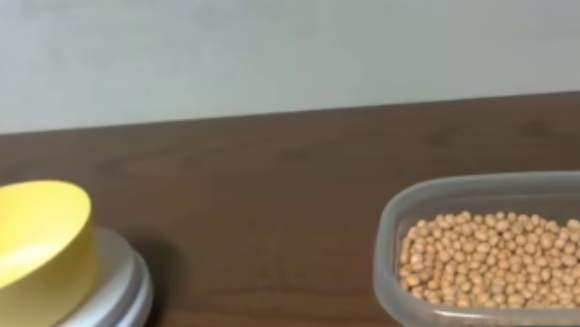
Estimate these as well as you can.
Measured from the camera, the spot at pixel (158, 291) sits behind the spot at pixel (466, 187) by 0.086 m.
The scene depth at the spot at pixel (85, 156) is 0.635 m.
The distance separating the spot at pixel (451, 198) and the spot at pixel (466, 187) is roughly 0.011 m.
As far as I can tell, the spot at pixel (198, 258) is 0.426 m from the camera.
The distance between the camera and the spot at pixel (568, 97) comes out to 0.551 m.
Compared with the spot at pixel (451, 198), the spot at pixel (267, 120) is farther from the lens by 0.321 m.
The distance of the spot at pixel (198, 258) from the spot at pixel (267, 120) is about 0.245 m.
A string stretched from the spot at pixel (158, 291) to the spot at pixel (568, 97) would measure 0.434 m.
